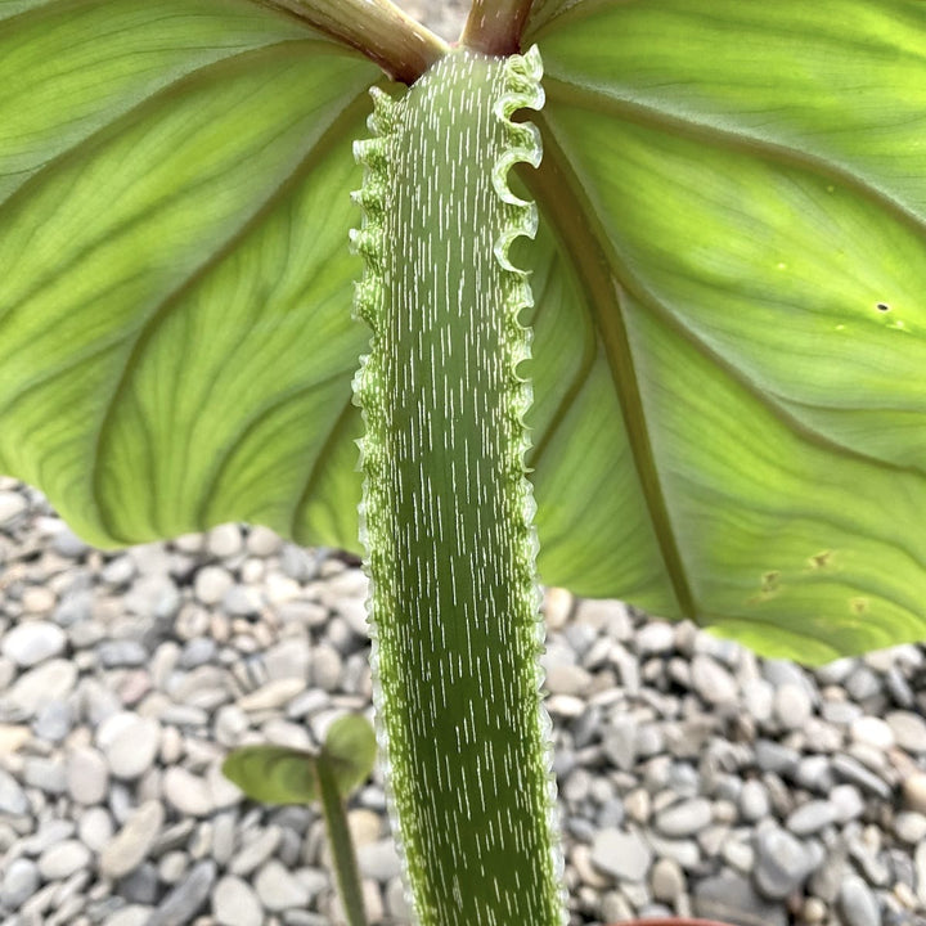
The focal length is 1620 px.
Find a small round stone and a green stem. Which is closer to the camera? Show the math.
Small round stone: pixel (780, 863), depth: about 49.3 cm
Green stem: pixel (340, 844), depth: about 39.7 cm
Depths: 39.7 < 49.3
Answer: green stem
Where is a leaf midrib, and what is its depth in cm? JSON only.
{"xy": [611, 332], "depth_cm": 35.3}
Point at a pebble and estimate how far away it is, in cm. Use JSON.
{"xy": [133, 840], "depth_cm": 51.3}
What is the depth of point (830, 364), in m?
0.34
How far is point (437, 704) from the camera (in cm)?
24.1
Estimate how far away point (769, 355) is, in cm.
34.4
